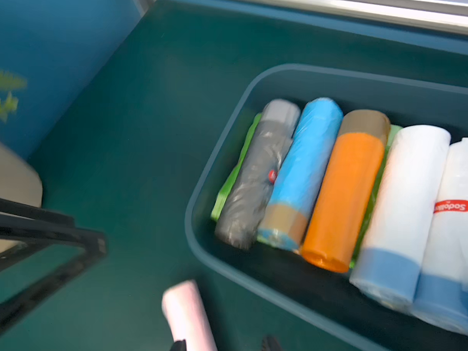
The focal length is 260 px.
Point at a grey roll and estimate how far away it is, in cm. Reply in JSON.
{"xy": [243, 212], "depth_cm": 26.0}
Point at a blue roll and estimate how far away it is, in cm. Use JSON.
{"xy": [281, 231], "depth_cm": 24.0}
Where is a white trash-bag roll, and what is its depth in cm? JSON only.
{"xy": [458, 266], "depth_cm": 19.4}
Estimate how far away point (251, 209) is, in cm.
25.9
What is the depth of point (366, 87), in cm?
29.9
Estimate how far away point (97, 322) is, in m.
0.34
